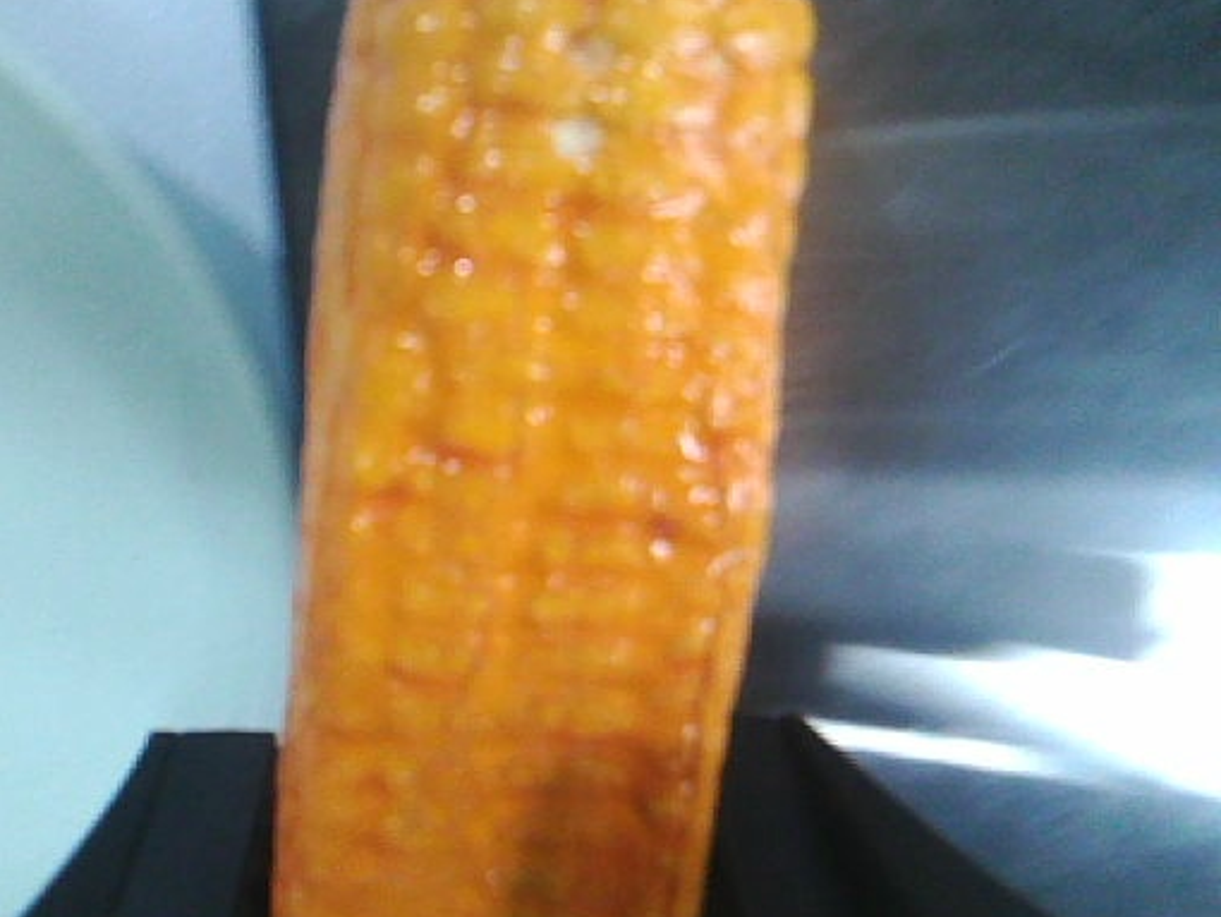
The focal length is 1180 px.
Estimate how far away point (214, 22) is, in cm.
18.2
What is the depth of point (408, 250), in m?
0.081
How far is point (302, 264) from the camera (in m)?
0.161
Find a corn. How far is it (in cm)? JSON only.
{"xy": [568, 144], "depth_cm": 8.0}
